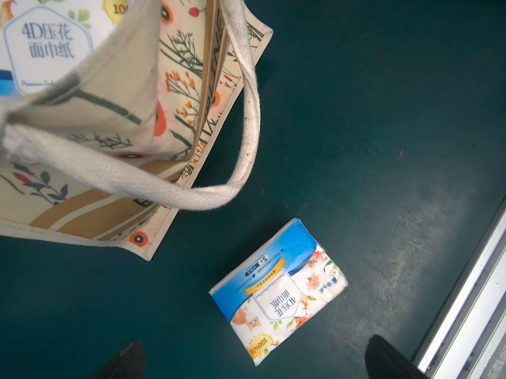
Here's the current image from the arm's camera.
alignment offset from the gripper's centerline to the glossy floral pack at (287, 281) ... Right 1.4 in and down 3.3 in.
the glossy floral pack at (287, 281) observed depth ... 9.3 in.
